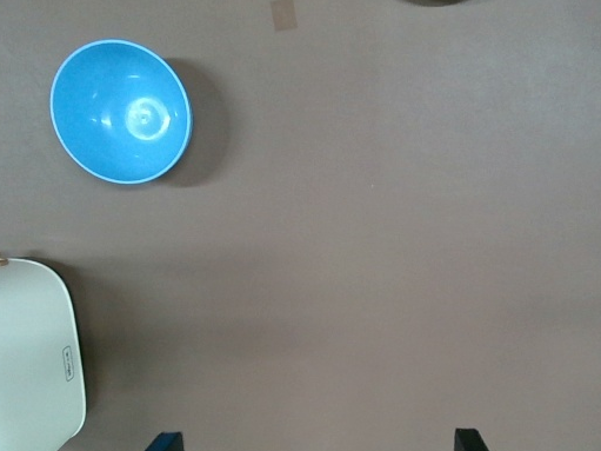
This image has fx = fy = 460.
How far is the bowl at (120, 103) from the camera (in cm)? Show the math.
Physical size ≈ 13.5 cm
Edges: (121, 40), (121, 183)
Apparent size = 183 − 40 = 143 px
Depth = focal length × physical size ÷ apparent size = 460 × 13.5 ÷ 143 = 43.4 cm
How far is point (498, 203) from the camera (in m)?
0.524
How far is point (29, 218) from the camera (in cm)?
51.5
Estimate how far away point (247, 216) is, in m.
0.521
